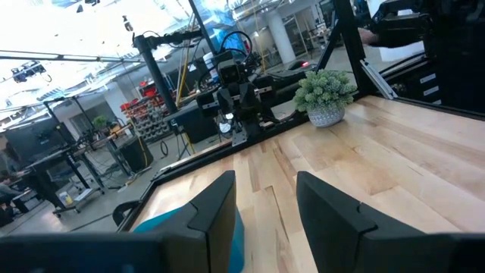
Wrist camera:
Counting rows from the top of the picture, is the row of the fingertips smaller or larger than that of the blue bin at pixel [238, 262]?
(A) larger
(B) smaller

(B)

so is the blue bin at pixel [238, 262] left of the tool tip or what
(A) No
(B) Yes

(B)

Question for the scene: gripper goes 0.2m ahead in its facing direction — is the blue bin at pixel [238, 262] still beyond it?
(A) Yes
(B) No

(B)

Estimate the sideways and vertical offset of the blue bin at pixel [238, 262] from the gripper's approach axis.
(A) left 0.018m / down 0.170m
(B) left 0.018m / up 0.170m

(A)

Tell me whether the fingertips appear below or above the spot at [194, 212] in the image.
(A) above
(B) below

(A)

